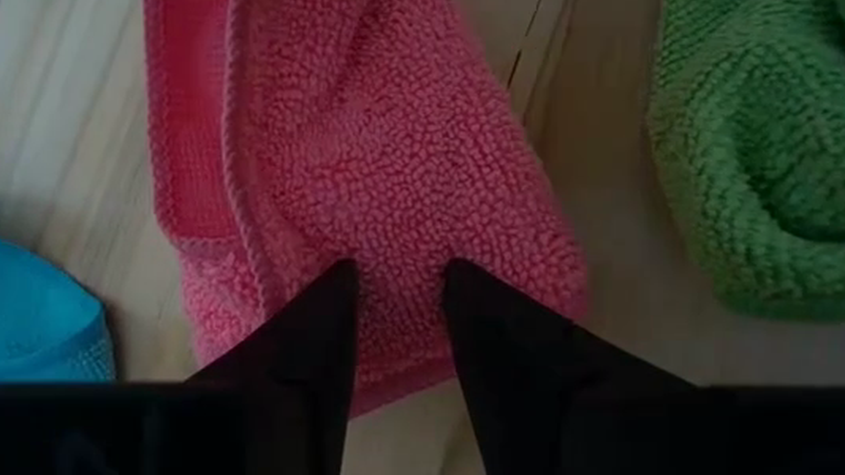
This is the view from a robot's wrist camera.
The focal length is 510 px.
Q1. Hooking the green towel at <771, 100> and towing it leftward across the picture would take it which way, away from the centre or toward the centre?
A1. toward the centre

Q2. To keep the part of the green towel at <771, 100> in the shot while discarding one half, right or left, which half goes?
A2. left

